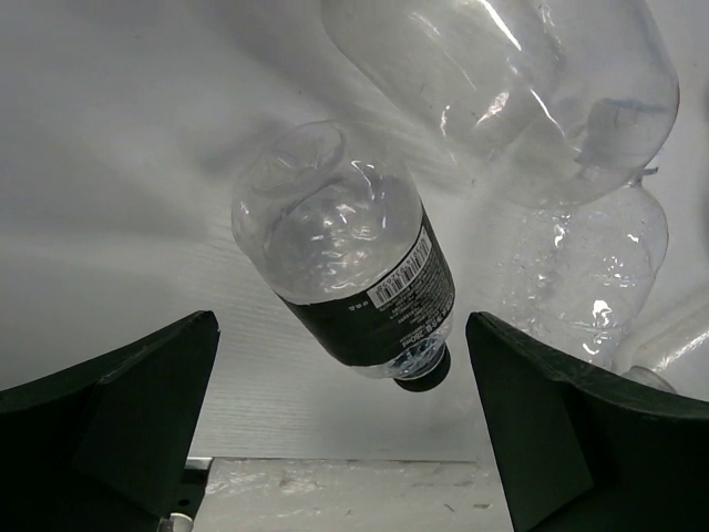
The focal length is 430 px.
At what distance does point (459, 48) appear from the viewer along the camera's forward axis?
0.551 ft

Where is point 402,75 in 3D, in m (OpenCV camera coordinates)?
(0.017, -0.076, 0.167)

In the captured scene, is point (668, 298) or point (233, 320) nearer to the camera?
point (233, 320)

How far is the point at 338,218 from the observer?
0.128 metres

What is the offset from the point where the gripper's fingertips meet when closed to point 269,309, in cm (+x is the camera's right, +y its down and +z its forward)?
(-3.5, 0.1, 5.1)

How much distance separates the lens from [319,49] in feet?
0.501

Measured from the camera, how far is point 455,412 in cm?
28.9

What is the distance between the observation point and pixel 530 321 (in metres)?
0.266

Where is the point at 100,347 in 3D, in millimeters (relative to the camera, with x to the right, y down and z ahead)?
(-109, 32, 182)

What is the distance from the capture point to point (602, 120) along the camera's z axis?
0.207 metres

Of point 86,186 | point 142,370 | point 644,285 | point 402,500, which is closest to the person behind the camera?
point 142,370

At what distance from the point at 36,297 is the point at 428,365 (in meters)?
0.160

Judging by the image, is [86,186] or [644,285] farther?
[644,285]

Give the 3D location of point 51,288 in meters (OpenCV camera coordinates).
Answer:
(-0.117, 0.006, 0.164)

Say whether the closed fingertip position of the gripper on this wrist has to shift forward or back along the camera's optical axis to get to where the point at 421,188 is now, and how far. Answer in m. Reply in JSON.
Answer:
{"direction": "forward", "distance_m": 0.045}

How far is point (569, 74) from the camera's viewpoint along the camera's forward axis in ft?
0.620

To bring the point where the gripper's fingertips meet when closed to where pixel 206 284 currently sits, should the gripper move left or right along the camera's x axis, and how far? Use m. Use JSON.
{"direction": "left", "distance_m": 0.058}

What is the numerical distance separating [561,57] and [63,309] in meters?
0.230

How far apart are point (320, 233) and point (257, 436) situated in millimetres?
158

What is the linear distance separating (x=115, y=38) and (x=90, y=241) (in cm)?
7.1

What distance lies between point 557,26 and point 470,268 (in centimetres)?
11.4

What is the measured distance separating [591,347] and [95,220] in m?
0.305

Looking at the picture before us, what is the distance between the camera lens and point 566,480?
0.268 ft

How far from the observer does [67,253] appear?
16.0cm

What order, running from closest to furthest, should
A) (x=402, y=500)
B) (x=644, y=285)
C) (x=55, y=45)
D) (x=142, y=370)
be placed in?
(x=142, y=370) → (x=55, y=45) → (x=644, y=285) → (x=402, y=500)

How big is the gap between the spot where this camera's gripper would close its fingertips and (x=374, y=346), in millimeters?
15

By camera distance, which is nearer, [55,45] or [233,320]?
[55,45]
